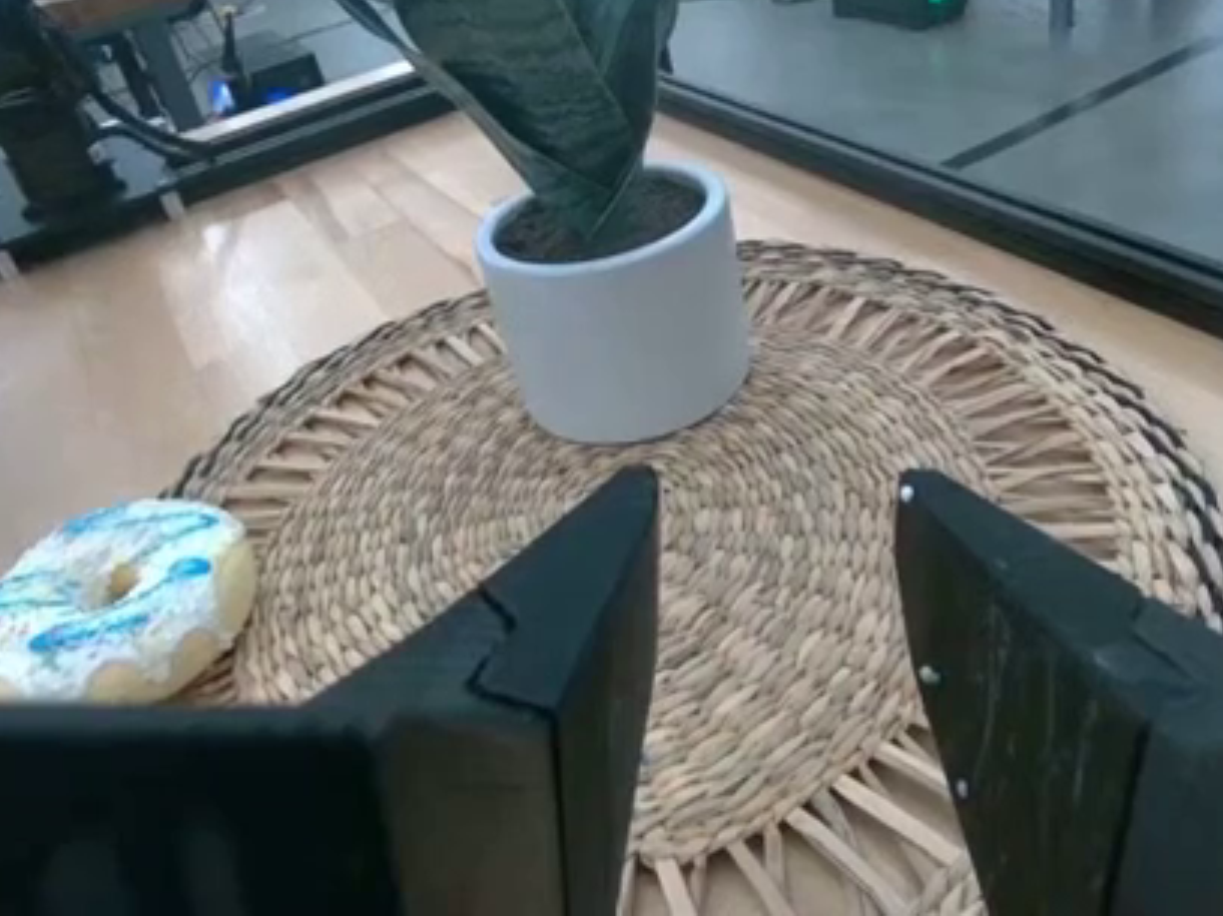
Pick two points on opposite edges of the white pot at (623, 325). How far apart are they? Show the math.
Real size ≈ 9.1 cm
Edges: (502, 337), (739, 281)
Apparent size = √((739 - 502)² + (337 - 281)²) = 244 px
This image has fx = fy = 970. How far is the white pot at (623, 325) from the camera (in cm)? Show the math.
Depth = focal length · real size / apparent size = 970 · 9.1 / 244 = 36.2 cm
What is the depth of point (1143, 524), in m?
0.291
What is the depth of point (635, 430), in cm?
36.5
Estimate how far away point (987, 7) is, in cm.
310.9
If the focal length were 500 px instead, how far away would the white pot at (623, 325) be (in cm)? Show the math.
Depth = focal length · real size / apparent size = 500 · 9.1 / 244 = 18.6 cm
